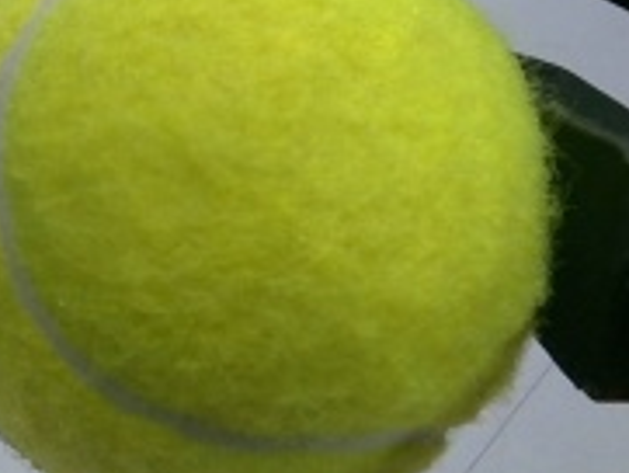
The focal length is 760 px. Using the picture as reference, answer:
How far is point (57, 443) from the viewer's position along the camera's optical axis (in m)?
0.058

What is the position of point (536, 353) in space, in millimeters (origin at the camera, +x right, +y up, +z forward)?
(92, -49, 356)

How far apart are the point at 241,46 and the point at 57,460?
0.036 m

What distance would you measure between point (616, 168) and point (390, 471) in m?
0.042

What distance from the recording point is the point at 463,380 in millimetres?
63

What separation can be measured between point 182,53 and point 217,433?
0.027m

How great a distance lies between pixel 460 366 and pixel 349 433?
1.0cm

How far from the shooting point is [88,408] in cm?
5.5

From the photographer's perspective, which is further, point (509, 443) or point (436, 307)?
point (509, 443)

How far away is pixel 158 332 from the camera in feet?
0.168

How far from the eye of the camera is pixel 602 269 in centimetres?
8.9

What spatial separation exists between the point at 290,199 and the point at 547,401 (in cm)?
31.4

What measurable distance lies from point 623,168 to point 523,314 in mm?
27

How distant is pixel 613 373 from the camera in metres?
0.091

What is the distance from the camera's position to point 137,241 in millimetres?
50

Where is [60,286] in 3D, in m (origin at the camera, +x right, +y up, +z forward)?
(-0.018, -0.004, 0.051)

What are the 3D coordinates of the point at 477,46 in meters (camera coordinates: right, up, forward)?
(0.013, 0.015, 0.063)

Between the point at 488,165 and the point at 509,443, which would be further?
the point at 509,443

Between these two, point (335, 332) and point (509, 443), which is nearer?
point (335, 332)

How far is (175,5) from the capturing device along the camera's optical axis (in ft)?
0.167

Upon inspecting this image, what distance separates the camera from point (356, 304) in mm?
53
